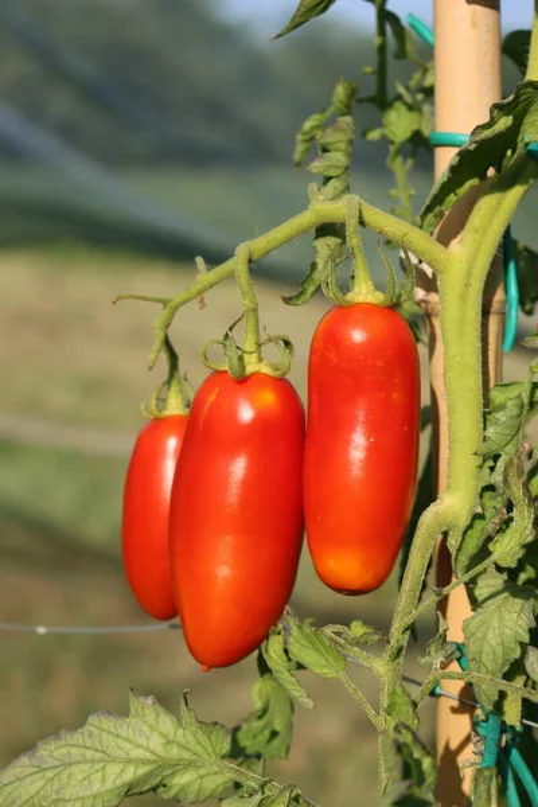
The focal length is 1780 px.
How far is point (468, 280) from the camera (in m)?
0.587
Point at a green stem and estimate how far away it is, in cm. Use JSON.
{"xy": [291, 234], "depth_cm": 58.6}
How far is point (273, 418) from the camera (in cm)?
58.8
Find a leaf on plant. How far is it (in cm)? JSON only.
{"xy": [498, 632], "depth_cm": 56.1}
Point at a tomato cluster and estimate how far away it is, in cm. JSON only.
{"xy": [276, 486], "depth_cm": 58.6}
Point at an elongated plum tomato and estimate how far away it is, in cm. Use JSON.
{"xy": [237, 514], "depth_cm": 58.5}
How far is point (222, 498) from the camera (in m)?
0.585
